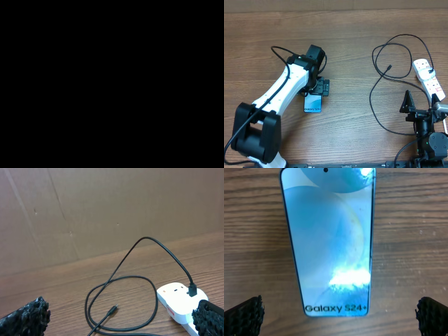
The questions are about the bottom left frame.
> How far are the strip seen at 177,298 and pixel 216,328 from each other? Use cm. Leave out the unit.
20.5
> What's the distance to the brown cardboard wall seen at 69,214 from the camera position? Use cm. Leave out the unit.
59.2
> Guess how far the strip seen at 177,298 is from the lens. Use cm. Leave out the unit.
26.2
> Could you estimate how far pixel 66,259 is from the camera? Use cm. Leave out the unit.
66.6
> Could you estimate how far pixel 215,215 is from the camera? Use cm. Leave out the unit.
58.5
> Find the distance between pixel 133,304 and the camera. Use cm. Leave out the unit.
35.1
